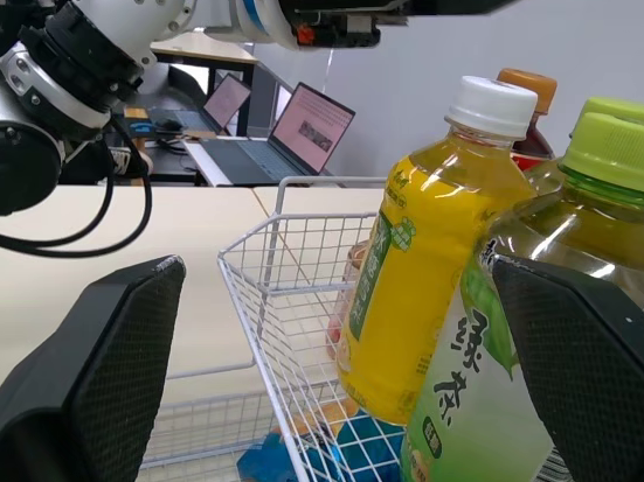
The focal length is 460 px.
### Ranking the spot at (516,191) and the spot at (26,79) by distance from the camera, which comes out farther?
The spot at (26,79).

### Need to know if the spot at (429,419) is further from the camera than the spot at (29,36). Write 1 for yes and 0 for no.
0

### Report the depth value at the spot at (242,448).
35.2 cm.

